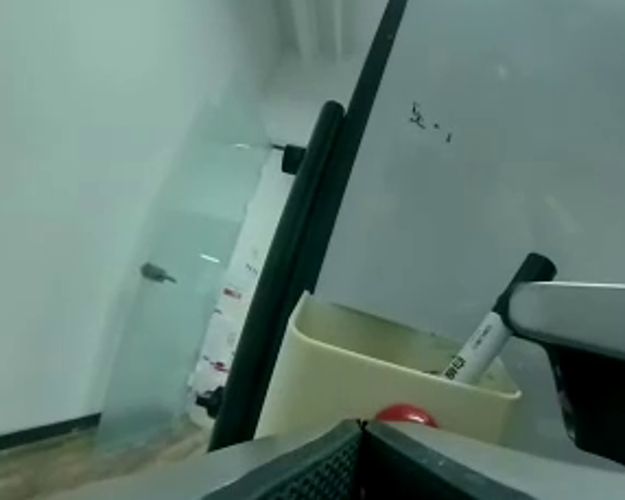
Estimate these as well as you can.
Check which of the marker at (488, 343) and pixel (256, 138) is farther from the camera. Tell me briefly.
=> Pixel (256, 138) is further.
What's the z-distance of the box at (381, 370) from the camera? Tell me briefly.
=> 12.9 cm.
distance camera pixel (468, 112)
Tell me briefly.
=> I'd estimate 29.1 cm.
